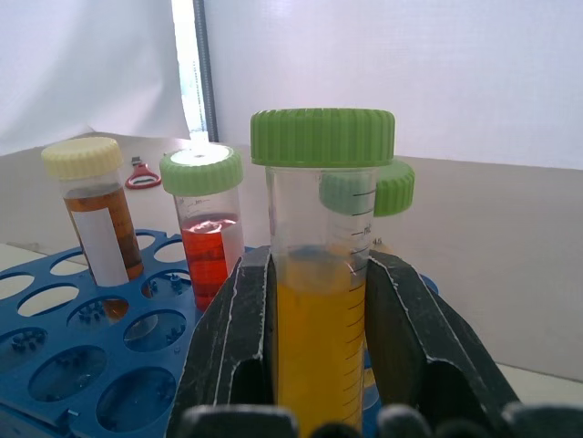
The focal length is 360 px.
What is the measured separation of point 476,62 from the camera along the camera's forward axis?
0.55 meters

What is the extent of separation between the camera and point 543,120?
0.53 meters

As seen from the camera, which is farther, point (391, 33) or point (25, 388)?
point (391, 33)

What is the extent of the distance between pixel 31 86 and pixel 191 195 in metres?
0.81

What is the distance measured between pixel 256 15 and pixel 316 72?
178 mm

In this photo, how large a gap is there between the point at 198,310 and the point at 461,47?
1.916 feet

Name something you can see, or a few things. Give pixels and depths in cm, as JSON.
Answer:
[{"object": "yellow tube", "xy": [316, 310], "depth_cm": 8.5}]

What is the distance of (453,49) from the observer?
0.56 metres

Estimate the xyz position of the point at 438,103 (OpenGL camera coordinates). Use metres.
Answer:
(0.257, 0.194, -0.606)

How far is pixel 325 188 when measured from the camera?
7.7 centimetres

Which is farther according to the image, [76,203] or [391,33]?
[391,33]

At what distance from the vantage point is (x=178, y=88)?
905 millimetres

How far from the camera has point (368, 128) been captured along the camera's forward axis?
0.07 metres

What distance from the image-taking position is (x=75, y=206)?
0.17 metres

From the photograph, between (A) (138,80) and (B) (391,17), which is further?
(A) (138,80)

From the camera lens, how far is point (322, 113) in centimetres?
7.1

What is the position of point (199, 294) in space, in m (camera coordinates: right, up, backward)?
(-0.042, -0.037, -0.174)

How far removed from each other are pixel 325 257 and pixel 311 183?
0.055 ft
